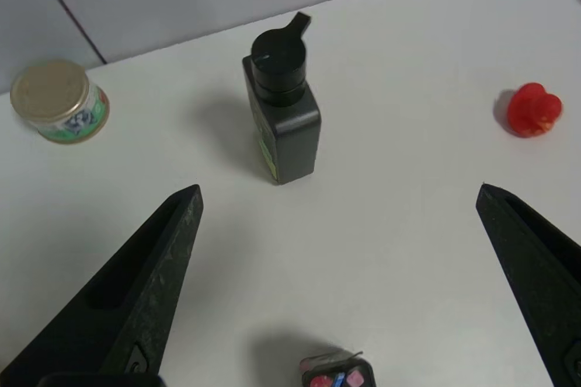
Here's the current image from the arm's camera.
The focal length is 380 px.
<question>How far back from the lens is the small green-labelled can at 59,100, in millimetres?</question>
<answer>About 316 millimetres</answer>
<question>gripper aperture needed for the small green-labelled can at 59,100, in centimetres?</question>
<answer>About 6.2 centimetres</answer>
